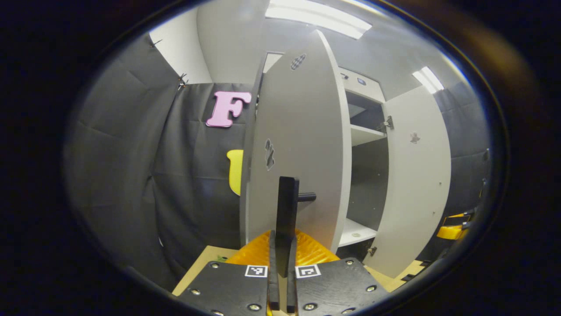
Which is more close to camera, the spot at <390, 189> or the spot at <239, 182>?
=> The spot at <390, 189>.
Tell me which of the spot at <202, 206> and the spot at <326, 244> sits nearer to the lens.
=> The spot at <326, 244>.
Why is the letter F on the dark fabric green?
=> The letter F is actually pink, not green.
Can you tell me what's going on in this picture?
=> A fisheye view from a gripper shows a pale cabinet with its doors open, next to dark fabric with a pink letter F and a yellow shape on it.
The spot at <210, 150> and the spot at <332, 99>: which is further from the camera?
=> The spot at <210, 150>.
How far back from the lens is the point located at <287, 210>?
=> About 0.118 m.
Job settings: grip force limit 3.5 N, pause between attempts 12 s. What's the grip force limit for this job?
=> 3.5 N
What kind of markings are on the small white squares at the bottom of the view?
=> They have black-and-white, blocky square marker patterns.
